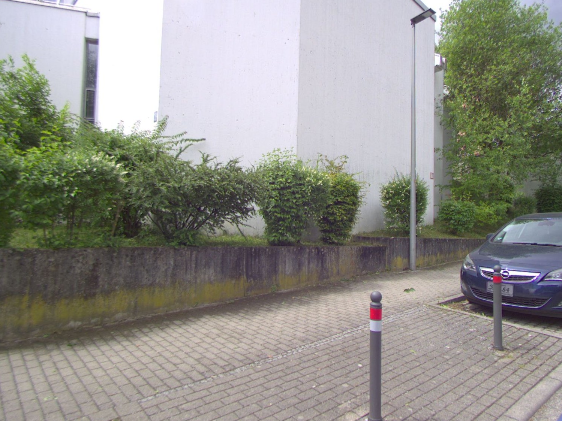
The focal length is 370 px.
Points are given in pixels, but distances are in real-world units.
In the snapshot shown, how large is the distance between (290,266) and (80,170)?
3.72m

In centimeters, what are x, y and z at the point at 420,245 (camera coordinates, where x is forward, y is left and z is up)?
(934, -354, -86)

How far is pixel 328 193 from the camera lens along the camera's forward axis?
7.66m

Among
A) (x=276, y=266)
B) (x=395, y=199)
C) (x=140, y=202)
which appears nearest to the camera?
(x=140, y=202)

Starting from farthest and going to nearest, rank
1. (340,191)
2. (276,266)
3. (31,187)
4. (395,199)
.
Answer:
(395,199), (340,191), (276,266), (31,187)

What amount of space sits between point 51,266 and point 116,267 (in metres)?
0.71

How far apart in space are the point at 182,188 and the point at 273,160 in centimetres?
334

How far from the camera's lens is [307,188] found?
6.76 meters

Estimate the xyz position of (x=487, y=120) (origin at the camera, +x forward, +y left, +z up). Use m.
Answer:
(15.91, -8.97, 3.74)

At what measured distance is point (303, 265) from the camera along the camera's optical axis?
23.1 ft

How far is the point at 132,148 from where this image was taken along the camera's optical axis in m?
6.33

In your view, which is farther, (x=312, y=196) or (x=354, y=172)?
(x=354, y=172)

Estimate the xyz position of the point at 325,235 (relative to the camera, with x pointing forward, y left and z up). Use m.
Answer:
(8.02, -0.98, -0.53)

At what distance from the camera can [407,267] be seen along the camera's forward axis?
29.1 feet

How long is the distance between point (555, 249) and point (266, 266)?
4.30 meters

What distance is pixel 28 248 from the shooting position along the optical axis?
15.6 feet

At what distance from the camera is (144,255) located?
5085 mm

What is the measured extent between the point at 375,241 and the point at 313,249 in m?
2.65

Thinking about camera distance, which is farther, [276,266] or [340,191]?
[340,191]

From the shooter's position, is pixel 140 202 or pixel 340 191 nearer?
pixel 140 202

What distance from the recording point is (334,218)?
25.3 ft

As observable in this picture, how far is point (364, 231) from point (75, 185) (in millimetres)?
7215

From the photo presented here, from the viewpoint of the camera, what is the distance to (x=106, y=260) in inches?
187
